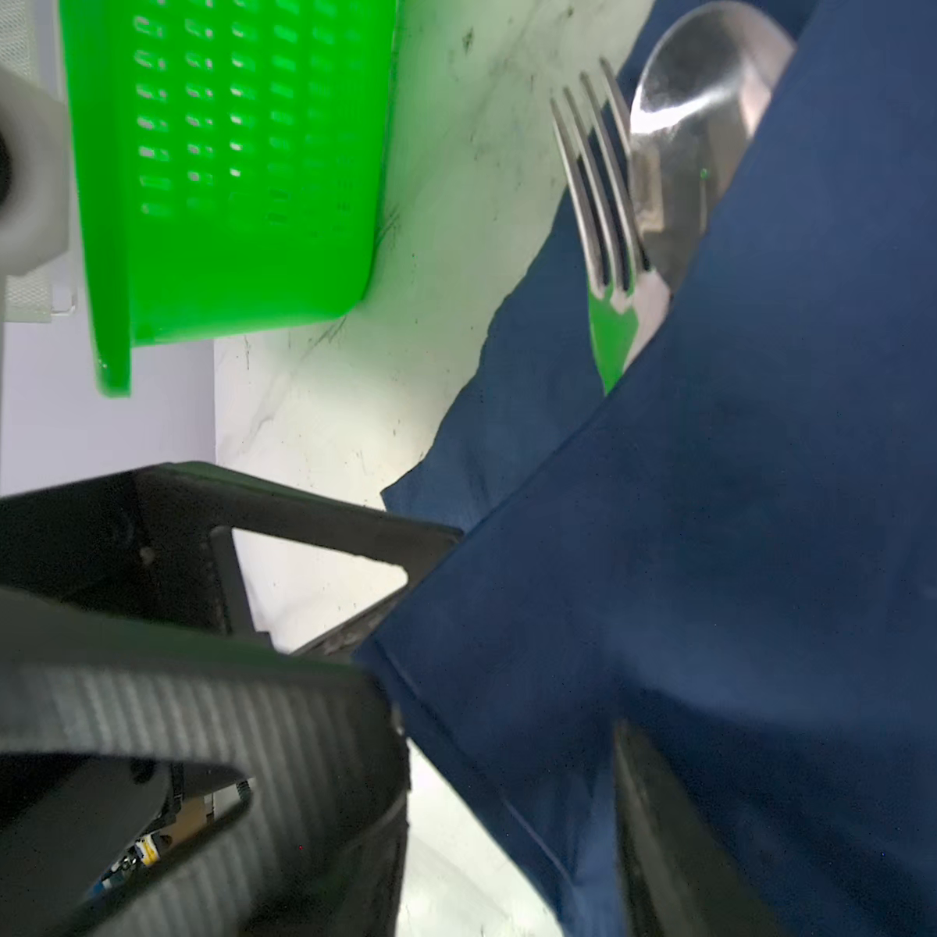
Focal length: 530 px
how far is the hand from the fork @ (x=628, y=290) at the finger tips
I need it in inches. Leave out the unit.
3.6
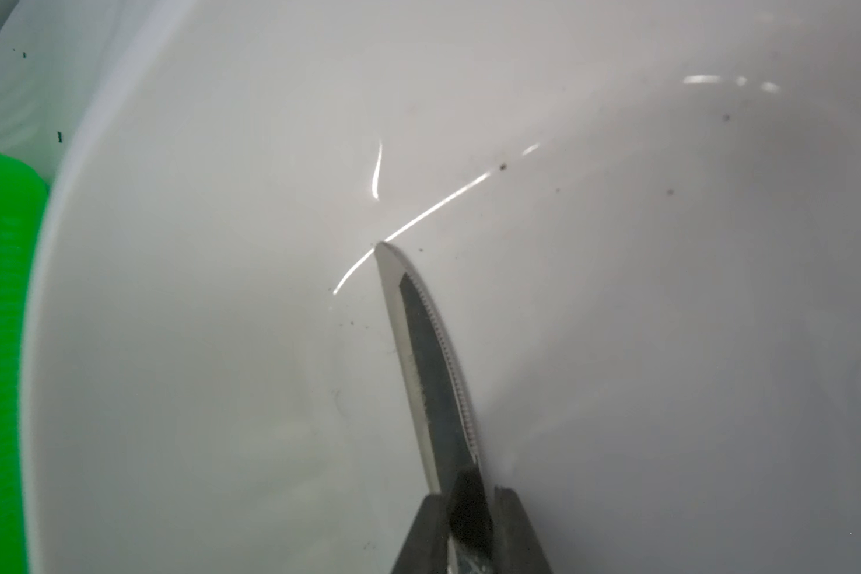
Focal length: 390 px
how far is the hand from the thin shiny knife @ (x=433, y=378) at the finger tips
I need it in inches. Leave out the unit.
1.2
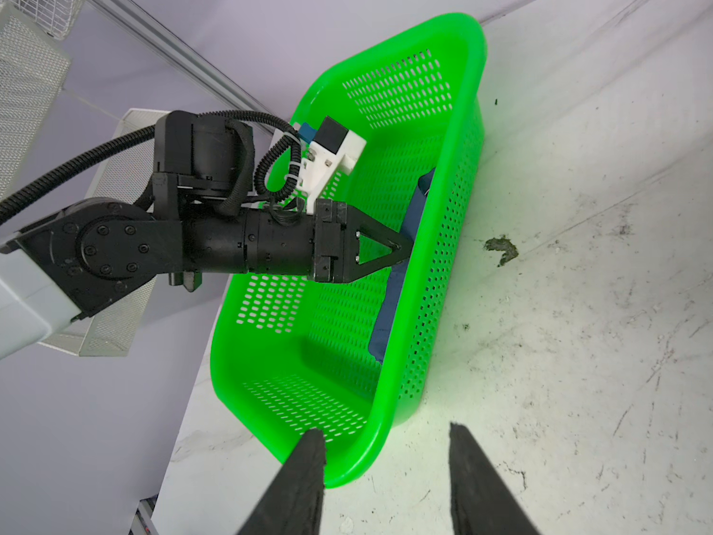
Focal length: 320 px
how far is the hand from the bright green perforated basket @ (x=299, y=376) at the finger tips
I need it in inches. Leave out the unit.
12.2
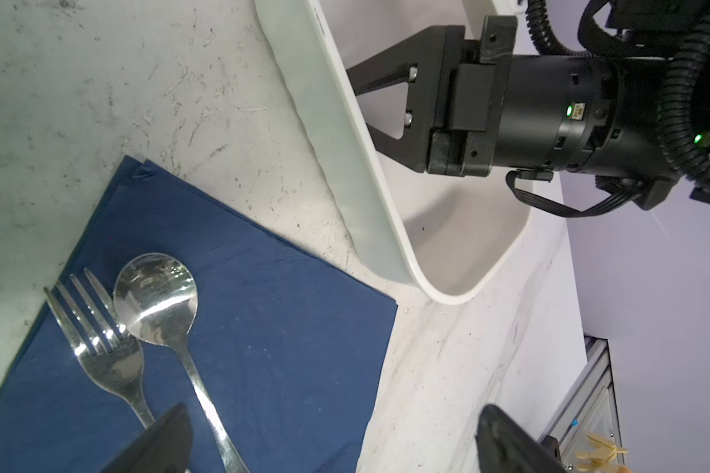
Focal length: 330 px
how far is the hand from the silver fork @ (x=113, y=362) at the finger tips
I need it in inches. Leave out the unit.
4.7
